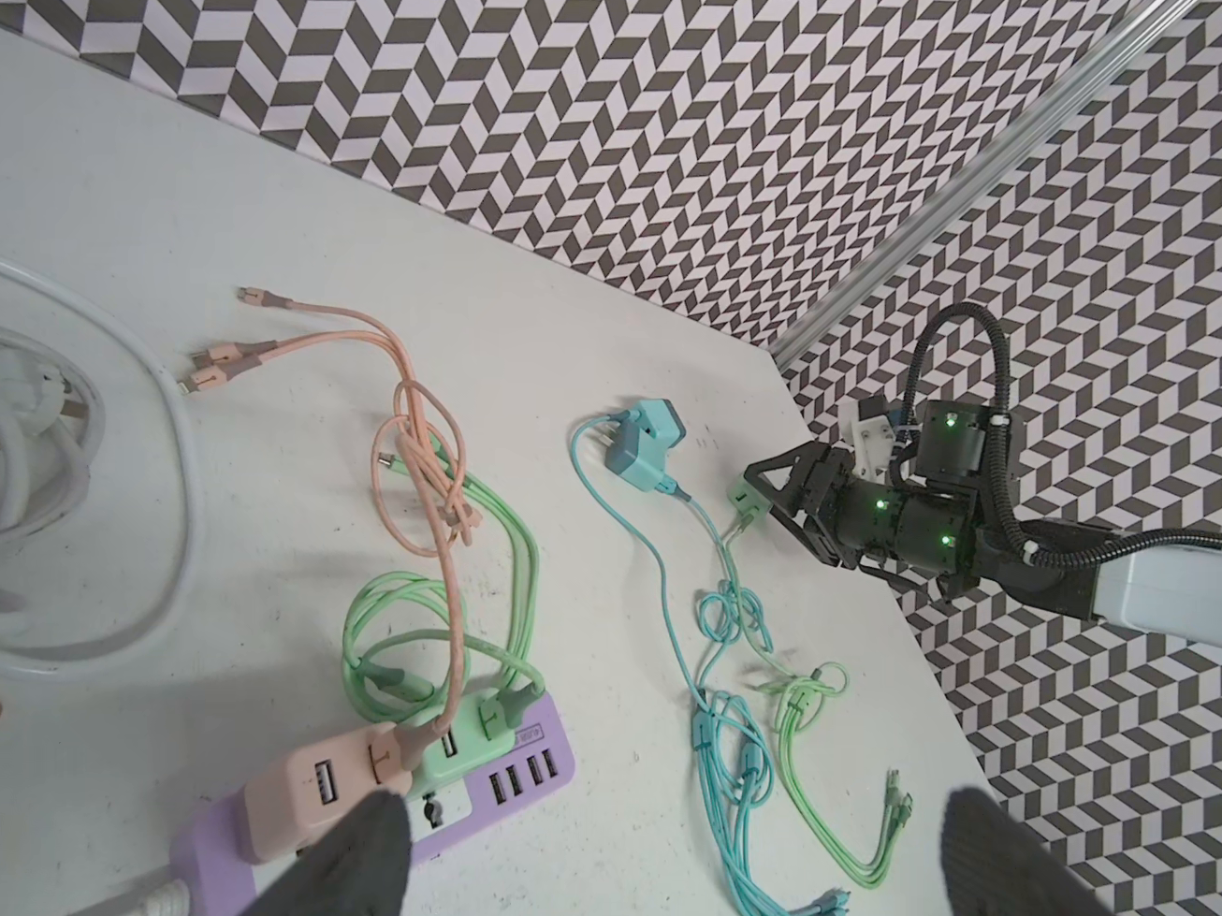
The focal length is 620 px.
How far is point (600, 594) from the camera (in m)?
0.450
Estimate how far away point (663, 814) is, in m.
0.388
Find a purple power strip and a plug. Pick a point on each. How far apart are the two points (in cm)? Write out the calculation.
Purple power strip: at (534, 767), depth ≈ 31.2 cm
Plug: at (310, 787), depth ≈ 20.2 cm
Difference in the image plane ≈ 6.6 cm
Depth difference = 31.2 - 20.2 = 11.0 cm
Straight-line distance = √(difference in the image plane² + depth difference²) = √(6.6² + 11.0²) = 12.8 cm
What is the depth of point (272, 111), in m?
0.476
